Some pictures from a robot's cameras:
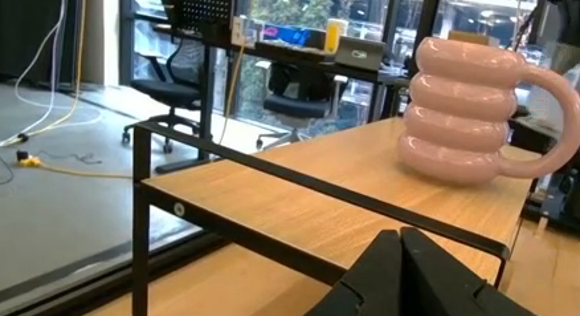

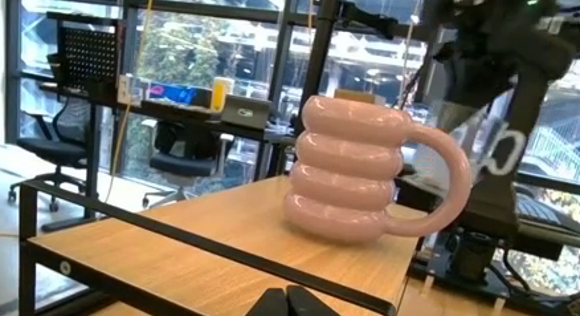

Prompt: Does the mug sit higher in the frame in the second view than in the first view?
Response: no

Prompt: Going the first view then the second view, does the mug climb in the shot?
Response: no

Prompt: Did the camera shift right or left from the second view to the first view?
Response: left

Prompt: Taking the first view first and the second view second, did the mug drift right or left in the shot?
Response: left

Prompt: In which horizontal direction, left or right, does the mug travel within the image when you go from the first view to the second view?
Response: left

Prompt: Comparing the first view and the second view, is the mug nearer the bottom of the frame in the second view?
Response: yes

